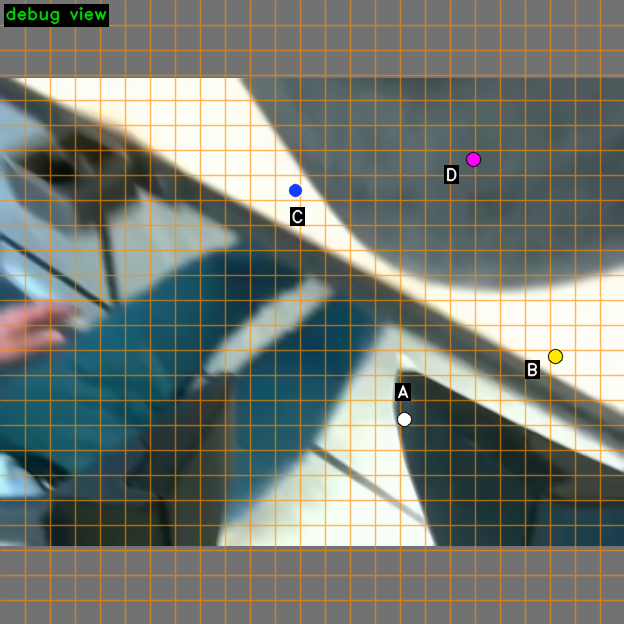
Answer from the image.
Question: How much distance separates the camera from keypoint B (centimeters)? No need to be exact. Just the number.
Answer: 18

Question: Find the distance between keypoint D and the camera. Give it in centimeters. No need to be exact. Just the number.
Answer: 15

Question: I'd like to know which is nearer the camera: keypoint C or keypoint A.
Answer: keypoint A

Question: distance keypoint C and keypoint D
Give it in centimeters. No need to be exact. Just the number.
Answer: 8

